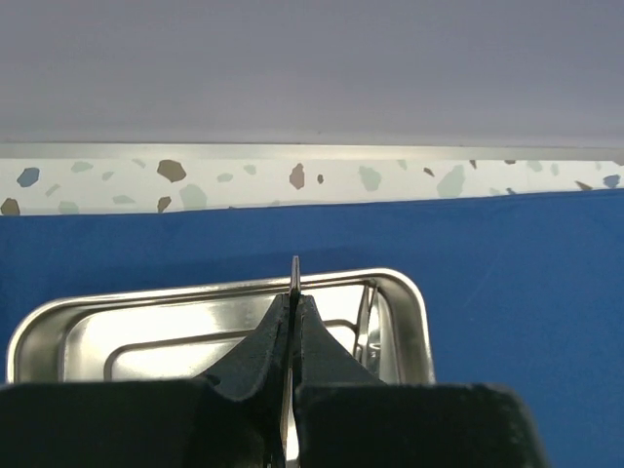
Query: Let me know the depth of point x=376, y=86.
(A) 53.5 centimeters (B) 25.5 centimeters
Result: (B) 25.5 centimeters
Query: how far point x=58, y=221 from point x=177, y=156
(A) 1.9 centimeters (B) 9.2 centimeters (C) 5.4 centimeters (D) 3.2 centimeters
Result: (B) 9.2 centimeters
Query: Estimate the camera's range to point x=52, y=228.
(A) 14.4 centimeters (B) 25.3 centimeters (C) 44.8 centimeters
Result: (B) 25.3 centimeters
